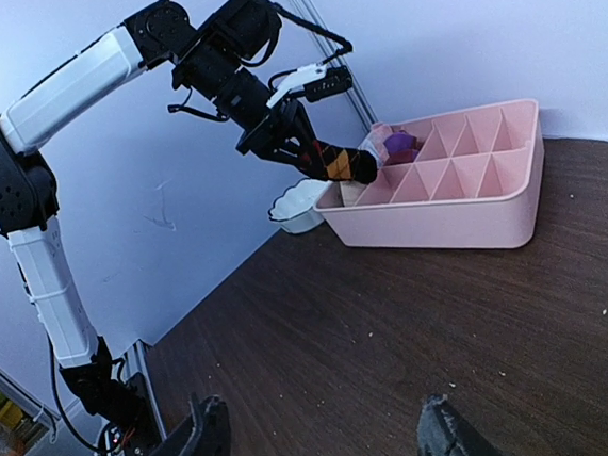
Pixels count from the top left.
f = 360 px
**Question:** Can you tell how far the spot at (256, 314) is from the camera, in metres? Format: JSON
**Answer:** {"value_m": 0.544}

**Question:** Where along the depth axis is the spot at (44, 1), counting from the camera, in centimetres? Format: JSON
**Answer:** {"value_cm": 45.2}

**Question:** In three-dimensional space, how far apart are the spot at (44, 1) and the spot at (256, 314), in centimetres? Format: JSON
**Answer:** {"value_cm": 68.5}

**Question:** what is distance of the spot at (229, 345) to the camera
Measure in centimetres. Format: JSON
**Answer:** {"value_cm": 51.6}

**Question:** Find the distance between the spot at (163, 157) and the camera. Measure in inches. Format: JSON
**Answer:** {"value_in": 25.4}

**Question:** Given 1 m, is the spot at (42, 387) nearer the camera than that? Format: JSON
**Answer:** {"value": true}

